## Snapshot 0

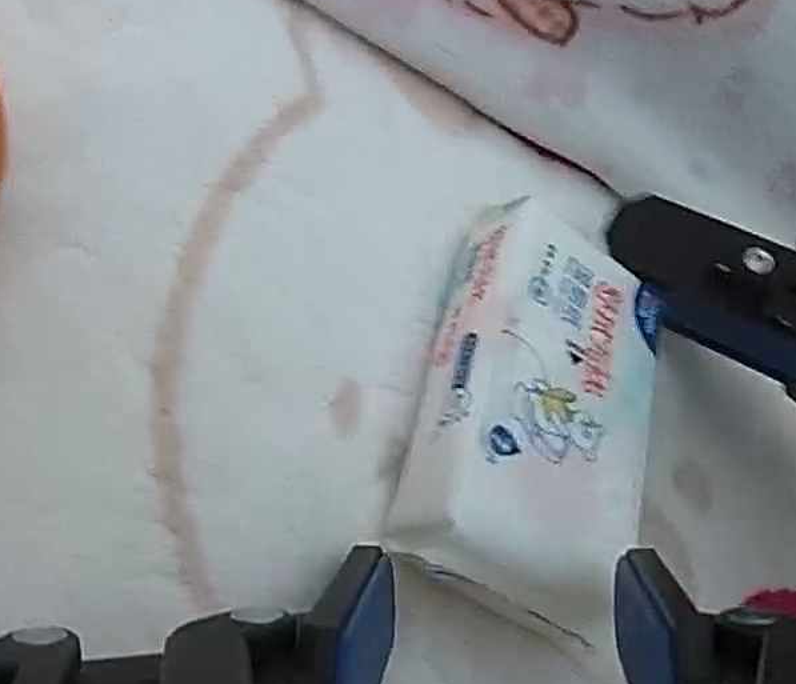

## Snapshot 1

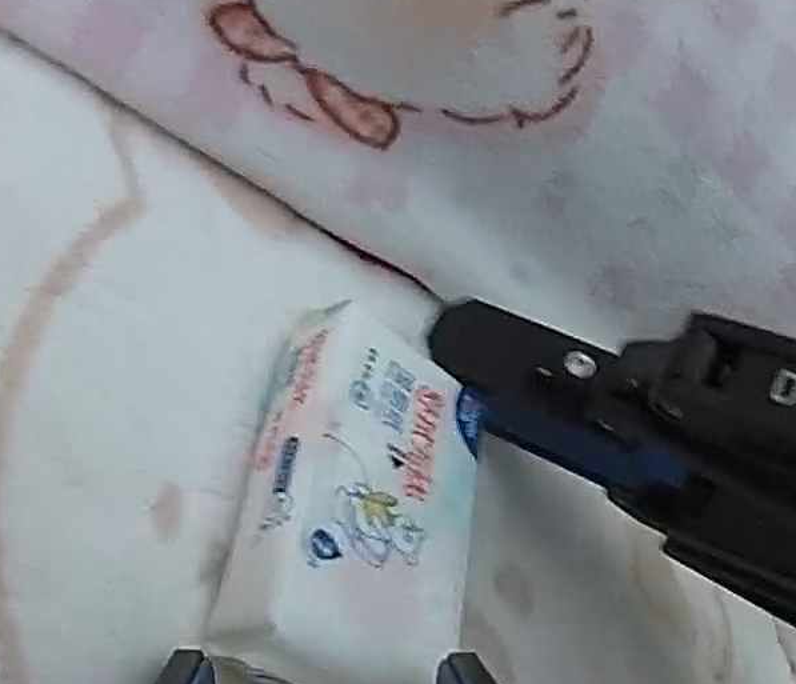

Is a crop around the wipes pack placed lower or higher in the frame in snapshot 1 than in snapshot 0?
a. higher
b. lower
b. lower

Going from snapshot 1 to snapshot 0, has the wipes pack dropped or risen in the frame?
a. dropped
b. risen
b. risen

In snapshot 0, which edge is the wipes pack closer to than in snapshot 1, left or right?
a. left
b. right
b. right

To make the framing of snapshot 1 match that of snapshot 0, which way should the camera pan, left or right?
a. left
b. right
a. left

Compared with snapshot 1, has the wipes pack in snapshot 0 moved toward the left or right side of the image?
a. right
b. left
a. right

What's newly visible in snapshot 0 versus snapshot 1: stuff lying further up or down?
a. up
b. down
b. down

